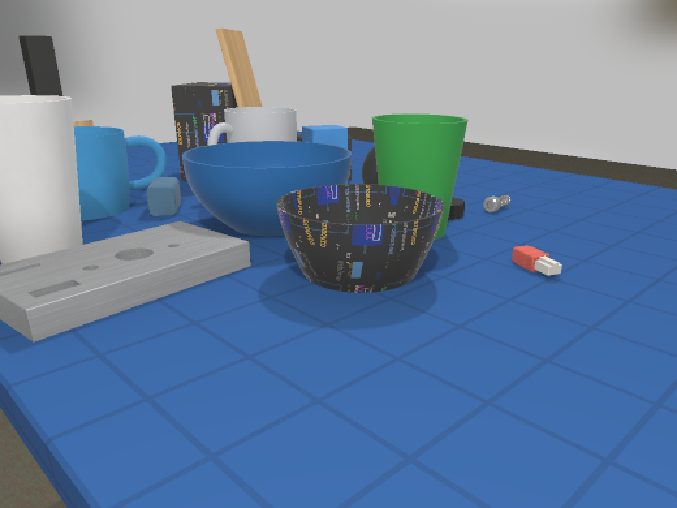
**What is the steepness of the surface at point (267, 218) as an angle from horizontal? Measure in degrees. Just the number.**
52

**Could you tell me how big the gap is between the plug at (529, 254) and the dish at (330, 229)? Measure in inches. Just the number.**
2.7

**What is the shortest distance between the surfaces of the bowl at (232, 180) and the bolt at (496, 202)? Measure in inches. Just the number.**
5.8

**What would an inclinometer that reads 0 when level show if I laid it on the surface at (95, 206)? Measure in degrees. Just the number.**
82

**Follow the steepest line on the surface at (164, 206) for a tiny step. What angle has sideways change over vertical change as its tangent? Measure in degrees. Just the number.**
0

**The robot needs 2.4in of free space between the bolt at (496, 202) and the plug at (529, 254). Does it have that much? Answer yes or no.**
yes

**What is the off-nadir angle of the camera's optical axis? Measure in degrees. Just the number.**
71

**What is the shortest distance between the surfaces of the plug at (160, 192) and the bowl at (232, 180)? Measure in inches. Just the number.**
1.3

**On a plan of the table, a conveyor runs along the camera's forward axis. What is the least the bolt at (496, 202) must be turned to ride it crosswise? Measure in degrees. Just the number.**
44

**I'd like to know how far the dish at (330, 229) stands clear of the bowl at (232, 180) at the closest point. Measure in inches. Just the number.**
0.5

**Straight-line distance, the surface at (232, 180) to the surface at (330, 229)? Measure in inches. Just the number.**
5.1

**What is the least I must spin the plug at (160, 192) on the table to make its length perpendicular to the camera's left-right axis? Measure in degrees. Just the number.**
9

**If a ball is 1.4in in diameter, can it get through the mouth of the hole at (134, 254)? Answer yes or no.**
no

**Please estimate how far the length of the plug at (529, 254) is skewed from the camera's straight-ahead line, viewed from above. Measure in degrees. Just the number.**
21

